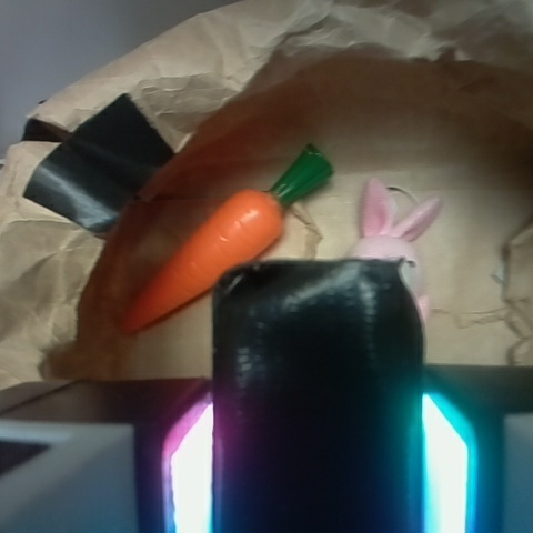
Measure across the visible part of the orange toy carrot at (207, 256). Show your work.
True span ≈ 13.1 cm
Edges: (121, 327), (325, 160)
Span in pixels = √((325 - 121)² + (327 - 160)²) = 264 px
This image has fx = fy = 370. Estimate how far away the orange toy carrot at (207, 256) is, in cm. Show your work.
Depth = focal length × true span / span in pixels = 370 × 13.1 / 264 = 18.4 cm
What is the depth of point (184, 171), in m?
0.188
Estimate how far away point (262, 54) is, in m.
0.104
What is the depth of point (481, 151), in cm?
18.1
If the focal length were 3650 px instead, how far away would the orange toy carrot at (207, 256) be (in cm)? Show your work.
Depth = focal length × true span / span in pixels = 3650 × 13.1 / 264 = 181.1 cm
